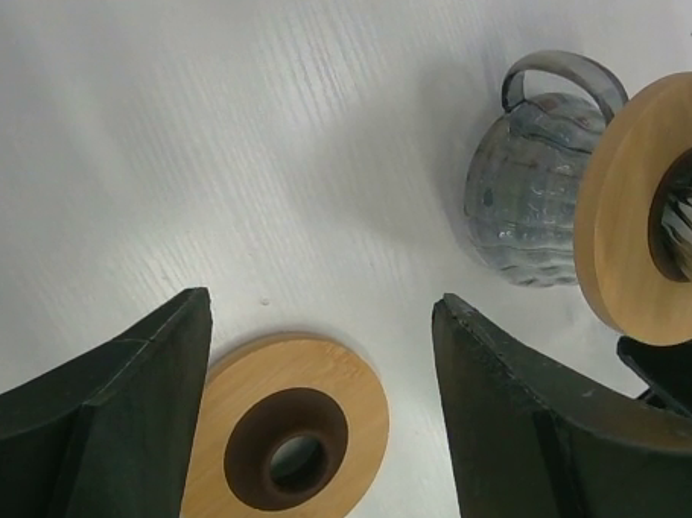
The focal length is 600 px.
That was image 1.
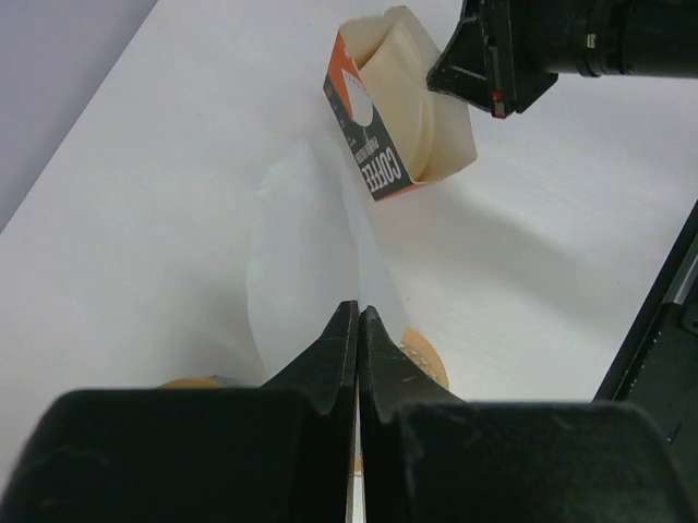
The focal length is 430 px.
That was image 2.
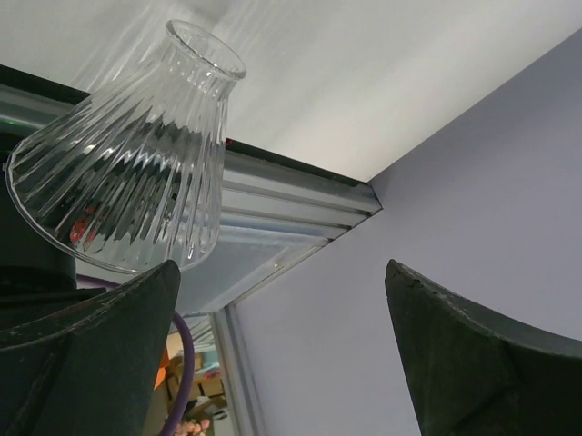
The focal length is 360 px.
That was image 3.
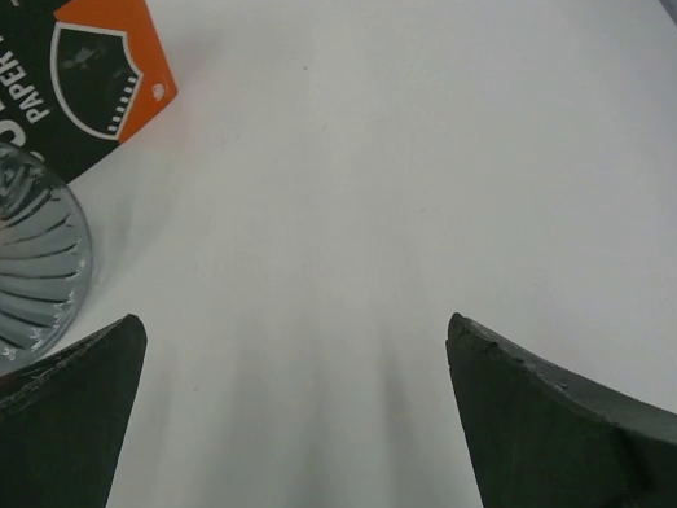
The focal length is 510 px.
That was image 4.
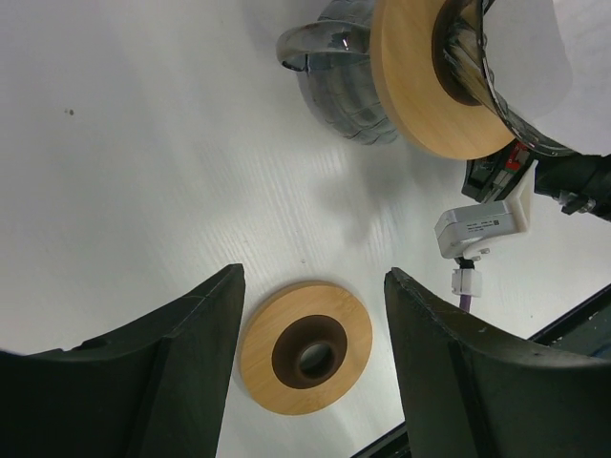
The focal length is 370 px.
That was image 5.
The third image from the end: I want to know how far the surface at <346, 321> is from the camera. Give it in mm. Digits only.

401

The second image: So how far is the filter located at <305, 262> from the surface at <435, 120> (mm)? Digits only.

206

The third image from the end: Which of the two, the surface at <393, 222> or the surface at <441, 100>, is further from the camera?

surface at <393, 222>

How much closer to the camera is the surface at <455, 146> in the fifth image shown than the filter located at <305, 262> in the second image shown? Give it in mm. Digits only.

266

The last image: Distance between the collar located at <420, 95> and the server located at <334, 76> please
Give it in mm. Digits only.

73

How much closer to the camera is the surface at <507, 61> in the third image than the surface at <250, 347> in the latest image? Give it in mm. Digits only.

64

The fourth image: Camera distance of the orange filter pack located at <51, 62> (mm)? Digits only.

235

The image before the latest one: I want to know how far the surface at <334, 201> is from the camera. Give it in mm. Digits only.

268

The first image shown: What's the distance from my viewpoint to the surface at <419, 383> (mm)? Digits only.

352

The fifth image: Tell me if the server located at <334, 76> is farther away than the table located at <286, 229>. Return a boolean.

False

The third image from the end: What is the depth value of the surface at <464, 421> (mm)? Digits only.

84

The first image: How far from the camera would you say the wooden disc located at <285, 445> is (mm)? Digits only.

308

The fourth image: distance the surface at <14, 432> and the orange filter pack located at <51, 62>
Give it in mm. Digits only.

215

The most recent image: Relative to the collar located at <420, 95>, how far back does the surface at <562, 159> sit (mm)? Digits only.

51

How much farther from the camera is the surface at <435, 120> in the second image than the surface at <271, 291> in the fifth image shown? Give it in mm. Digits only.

63

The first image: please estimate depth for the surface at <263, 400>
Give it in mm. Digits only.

295

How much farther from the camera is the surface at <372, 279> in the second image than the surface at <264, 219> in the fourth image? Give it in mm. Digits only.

218

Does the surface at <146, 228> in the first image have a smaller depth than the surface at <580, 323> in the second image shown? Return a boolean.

True

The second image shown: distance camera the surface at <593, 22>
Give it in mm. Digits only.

221

